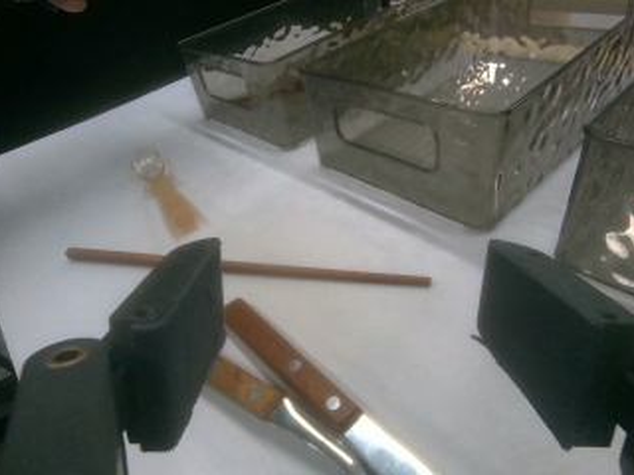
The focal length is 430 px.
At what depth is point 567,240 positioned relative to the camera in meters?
0.213

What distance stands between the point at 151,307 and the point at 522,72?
17.28 inches

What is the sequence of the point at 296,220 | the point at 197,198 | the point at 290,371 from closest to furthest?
the point at 290,371 < the point at 296,220 < the point at 197,198

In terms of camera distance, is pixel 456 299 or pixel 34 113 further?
pixel 34 113

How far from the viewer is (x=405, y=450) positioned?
0.163 metres

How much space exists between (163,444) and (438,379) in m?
0.149

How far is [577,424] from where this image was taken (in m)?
0.072

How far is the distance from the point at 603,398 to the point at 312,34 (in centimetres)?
52.7

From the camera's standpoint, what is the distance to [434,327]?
21.4cm

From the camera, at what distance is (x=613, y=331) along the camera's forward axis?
0.066 metres

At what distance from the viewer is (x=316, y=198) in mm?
313

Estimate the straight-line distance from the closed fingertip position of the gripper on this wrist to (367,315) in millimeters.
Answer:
120

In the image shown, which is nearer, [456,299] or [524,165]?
[456,299]

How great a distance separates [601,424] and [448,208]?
20.1 cm

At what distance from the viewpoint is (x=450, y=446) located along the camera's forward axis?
170mm

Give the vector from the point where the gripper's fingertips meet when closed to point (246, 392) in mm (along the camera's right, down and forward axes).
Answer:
(-38, 58, 71)

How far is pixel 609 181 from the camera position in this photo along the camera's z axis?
18.0 cm

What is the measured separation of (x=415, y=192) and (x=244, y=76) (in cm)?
17.7

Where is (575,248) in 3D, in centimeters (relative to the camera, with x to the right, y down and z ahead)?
(12.7, 0.5, 21.2)

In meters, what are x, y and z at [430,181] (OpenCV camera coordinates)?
(0.069, -0.034, 0.260)

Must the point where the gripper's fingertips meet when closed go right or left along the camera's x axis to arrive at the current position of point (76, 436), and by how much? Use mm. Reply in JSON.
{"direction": "left", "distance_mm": 36}

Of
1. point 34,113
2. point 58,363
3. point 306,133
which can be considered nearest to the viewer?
point 58,363

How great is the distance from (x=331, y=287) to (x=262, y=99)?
0.611ft

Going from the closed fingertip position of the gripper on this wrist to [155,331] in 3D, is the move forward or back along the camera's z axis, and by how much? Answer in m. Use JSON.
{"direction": "back", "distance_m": 0.048}

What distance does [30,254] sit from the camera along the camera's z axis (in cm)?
32.2

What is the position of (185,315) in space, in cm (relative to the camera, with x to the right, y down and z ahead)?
(-2.3, 1.4, 7.5)

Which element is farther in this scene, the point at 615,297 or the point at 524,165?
the point at 524,165
